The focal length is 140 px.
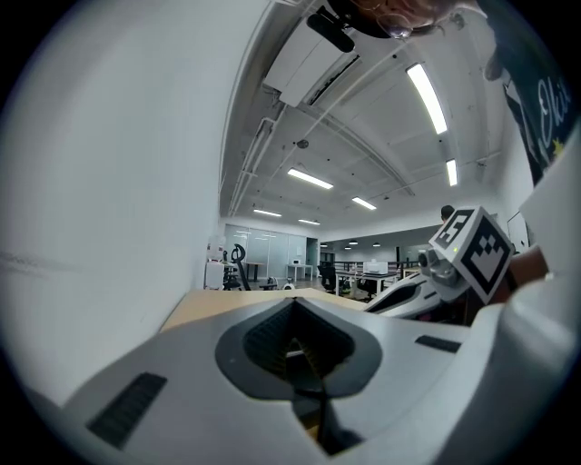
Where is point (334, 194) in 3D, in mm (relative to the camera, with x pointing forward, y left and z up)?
(4883, -1612, 1407)

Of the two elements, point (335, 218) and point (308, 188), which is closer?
point (308, 188)

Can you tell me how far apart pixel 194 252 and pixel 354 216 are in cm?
544.6

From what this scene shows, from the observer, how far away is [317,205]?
19.011ft

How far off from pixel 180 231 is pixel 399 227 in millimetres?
5771

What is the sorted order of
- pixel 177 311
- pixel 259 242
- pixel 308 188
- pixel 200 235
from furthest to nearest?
pixel 259 242 → pixel 308 188 → pixel 200 235 → pixel 177 311

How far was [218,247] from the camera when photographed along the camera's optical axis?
211.4 cm

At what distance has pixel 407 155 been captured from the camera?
2392mm

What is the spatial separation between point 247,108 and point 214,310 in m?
2.556

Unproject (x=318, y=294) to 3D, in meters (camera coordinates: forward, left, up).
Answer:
(1.021, -0.213, -0.496)

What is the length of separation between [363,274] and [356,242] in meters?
2.804

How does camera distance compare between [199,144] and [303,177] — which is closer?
[199,144]

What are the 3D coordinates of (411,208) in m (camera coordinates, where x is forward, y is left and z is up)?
(4.022, -4.402, 0.879)

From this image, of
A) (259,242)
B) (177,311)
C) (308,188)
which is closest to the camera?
(177,311)

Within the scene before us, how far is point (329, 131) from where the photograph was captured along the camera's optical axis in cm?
230.2

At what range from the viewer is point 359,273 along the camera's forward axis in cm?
269.9

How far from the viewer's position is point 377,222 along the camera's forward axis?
185.51 inches

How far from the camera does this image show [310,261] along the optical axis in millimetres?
5307

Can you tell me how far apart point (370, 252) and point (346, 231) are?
1340mm

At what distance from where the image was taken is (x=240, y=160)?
3.182 m

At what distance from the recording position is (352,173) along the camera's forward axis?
360.3 centimetres

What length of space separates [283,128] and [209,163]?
2070 mm

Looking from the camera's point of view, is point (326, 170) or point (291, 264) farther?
point (291, 264)
